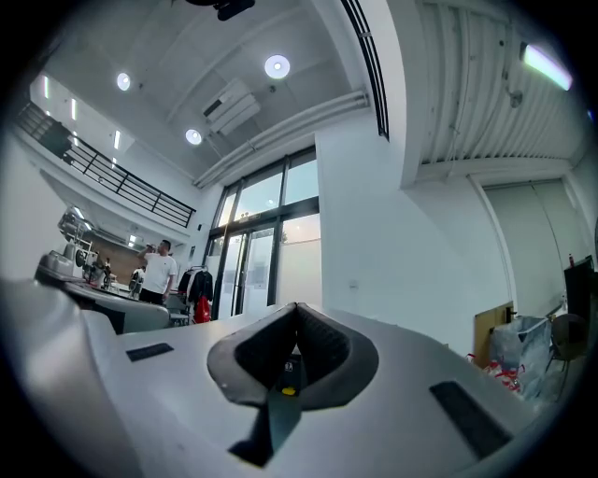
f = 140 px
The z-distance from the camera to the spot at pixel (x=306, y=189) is 287.6 centimetres.
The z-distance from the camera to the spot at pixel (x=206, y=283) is 275.9 centimetres.
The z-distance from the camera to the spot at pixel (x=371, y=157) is 200.3 centimetres.
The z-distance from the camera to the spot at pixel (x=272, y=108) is 316.1 centimetres.
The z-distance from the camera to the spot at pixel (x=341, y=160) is 227.4 centimetres.
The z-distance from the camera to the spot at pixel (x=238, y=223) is 333.5 centimetres.
